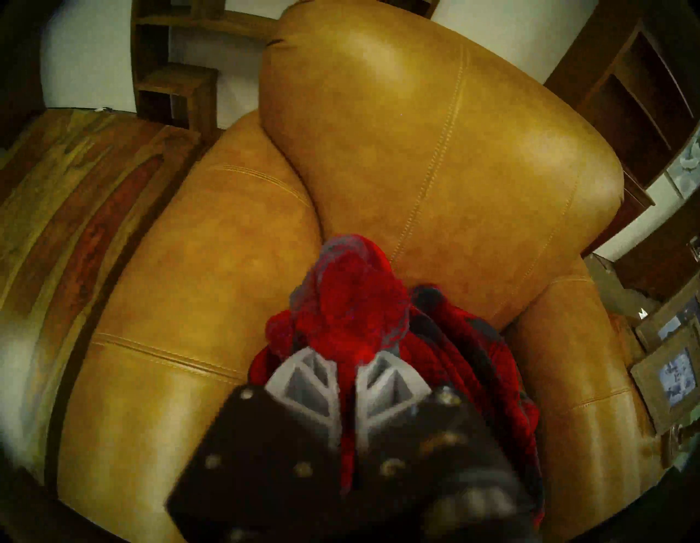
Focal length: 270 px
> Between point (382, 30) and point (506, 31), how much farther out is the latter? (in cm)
62 cm.
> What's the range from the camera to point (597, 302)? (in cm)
55 cm.
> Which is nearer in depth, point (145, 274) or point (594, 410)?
Point (145, 274).
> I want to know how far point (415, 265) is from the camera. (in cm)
47 cm.
